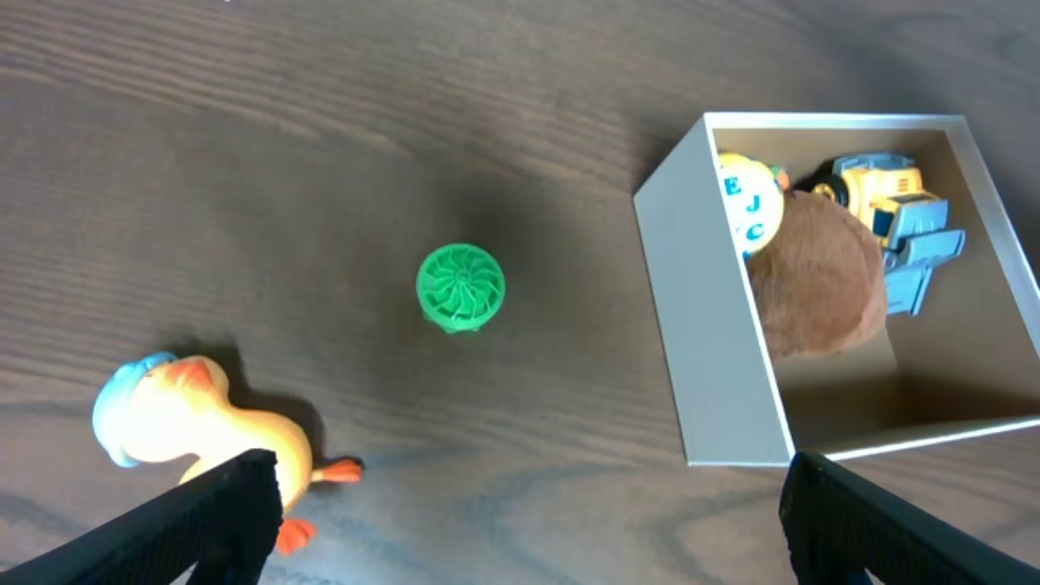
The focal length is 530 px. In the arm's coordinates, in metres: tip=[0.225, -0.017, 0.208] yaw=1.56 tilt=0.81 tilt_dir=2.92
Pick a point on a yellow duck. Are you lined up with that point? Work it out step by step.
Yellow duck: at (168, 416)
Spot straight below the gripper: (438, 474)
Error right in the image ≈ -0.128 m
Error up in the image ≈ 0.025 m
Image right, in the arm's axes = (cos(yaw), sin(yaw)) = (cos(1.56), sin(1.56)) = (0.011, 1.000)
Image up, in the arm's axes = (-sin(yaw), cos(yaw)) = (-1.000, 0.011)
Move = error right · image right + error up · image up = -0.128 · (0.011, 1.000) + 0.025 · (-1.000, 0.011) = (-0.026, -0.128) m
Goal = tip + move = (0.225, -0.017) + (-0.026, -0.128) = (0.199, -0.145) m
Length of the move = √((-0.026)² + (-0.128)²) = 0.131 m
Lined up (within 0.02 m)? 0.131 ≥ 0.02, so no
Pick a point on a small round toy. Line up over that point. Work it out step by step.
Small round toy: at (749, 179)
Spot straight below the gripper: (438, 474)
Error right in the image ≈ 0.156 m
Error up in the image ≈ 0.157 m
Image right, in the arm's axes = (cos(yaw), sin(yaw)) = (cos(1.56), sin(1.56)) = (0.011, 1.000)
Image up, in the arm's axes = (-sin(yaw), cos(yaw)) = (-1.000, 0.011)
Move = error right · image right + error up · image up = 0.156 · (0.011, 1.000) + 0.157 · (-1.000, 0.011) = (-0.155, 0.158) m
Goal = tip + move = (0.225, -0.017) + (-0.155, 0.158) = (0.070, 0.141) m
Length of the move = √((-0.155)² + 0.158²) = 0.221 m
Already lined up (within 0.02 m)? 0.221 ≥ 0.02, so no
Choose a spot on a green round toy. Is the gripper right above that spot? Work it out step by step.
Green round toy: at (460, 281)
Spot straight below the gripper: (438, 474)
Error right in the image ≈ 0.005 m
Error up in the image ≈ 0.105 m
Image right, in the arm's axes = (cos(yaw), sin(yaw)) = (cos(1.56), sin(1.56)) = (0.011, 1.000)
Image up, in the arm's axes = (-sin(yaw), cos(yaw)) = (-1.000, 0.011)
Move = error right · image right + error up · image up = 0.005 · (0.011, 1.000) + 0.105 · (-1.000, 0.011) = (-0.105, 0.006) m
Goal = tip + move = (0.225, -0.017) + (-0.105, 0.006) = (0.120, -0.011) m
Length of the move = √((-0.105)² + 0.006²) = 0.105 m
Lined up (within 0.02 m)? 0.105 ≥ 0.02, so no
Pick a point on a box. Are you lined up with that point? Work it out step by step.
Box: at (936, 384)
Spot straight below the gripper: (438, 474)
Error right in the image ≈ 0.331 m
Error up in the image ≈ 0.059 m
Image right, in the arm's axes = (cos(yaw), sin(yaw)) = (cos(1.56), sin(1.56)) = (0.011, 1.000)
Image up, in the arm's axes = (-sin(yaw), cos(yaw)) = (-1.000, 0.011)
Move = error right · image right + error up · image up = 0.331 · (0.011, 1.000) + 0.059 · (-1.000, 0.011) = (-0.055, 0.332) m
Goal = tip + move = (0.225, -0.017) + (-0.055, 0.332) = (0.170, 0.315) m
Length of the move = √((-0.055)² + 0.332²) = 0.337 m
Lined up (within 0.02 m)? 0.337 ≥ 0.02, so no
